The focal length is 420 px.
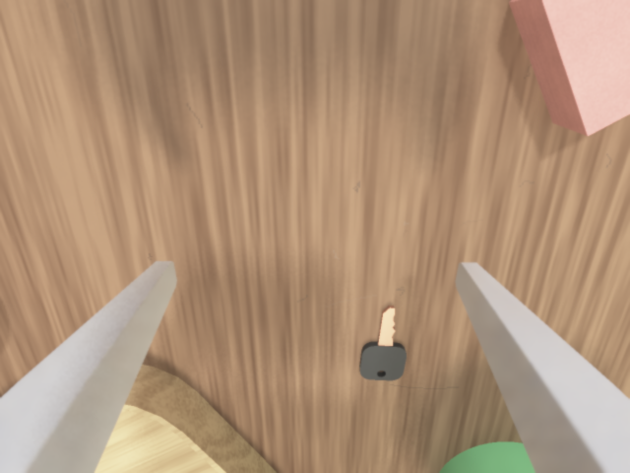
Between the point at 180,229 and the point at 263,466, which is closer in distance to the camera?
the point at 180,229

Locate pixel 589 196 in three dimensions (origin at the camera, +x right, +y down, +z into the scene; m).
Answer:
(0.101, -0.015, 0.153)

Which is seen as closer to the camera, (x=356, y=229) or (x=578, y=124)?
(x=578, y=124)

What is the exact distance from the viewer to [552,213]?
156 mm

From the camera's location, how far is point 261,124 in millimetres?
142

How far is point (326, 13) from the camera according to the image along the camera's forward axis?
0.417 feet

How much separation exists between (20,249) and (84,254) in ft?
0.081

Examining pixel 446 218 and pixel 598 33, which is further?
pixel 446 218

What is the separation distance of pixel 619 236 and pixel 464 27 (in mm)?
101

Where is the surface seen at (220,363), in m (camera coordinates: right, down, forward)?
(-0.043, 0.057, 0.188)

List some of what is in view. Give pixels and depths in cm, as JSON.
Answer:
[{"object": "key", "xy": [383, 353], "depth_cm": 18.1}, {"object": "block", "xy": [579, 58], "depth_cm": 11.4}]

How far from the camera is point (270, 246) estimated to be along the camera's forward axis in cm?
16.2

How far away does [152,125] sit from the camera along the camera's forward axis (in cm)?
14.2

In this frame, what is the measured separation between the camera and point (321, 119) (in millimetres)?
141

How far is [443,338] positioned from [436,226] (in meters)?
0.055

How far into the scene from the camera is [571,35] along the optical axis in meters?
0.111

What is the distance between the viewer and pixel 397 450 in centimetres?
21.3

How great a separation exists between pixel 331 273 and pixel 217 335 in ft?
0.192
